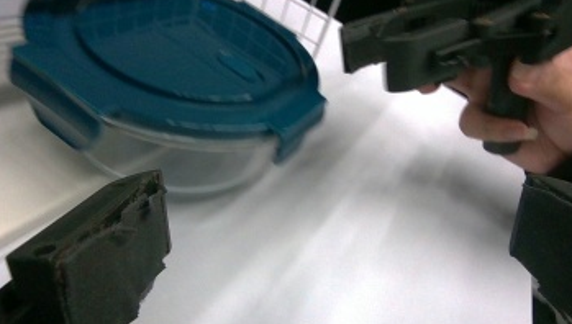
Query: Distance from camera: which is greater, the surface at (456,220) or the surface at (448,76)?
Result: surface at (456,220)
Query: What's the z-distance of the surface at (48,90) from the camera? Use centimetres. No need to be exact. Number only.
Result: 15
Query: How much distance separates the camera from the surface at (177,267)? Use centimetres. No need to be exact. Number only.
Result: 19
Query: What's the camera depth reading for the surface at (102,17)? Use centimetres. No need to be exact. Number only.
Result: 19
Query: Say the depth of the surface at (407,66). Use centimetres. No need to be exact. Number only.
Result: 16
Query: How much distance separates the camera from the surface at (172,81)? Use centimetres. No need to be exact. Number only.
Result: 17
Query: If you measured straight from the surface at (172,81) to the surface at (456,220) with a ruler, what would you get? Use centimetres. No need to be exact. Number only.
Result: 25
